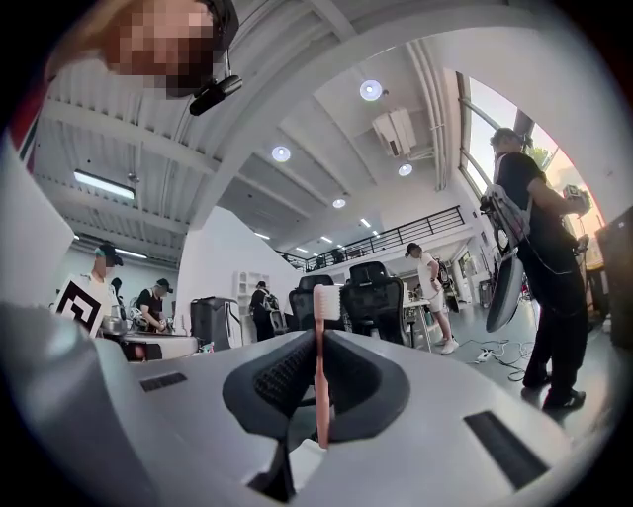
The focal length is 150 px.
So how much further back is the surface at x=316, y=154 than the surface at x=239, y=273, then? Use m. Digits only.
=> 1.43
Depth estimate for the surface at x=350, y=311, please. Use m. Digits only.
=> 1.24
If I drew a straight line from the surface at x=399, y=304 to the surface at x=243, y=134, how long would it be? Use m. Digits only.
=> 2.07
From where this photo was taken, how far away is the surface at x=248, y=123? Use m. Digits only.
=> 1.05
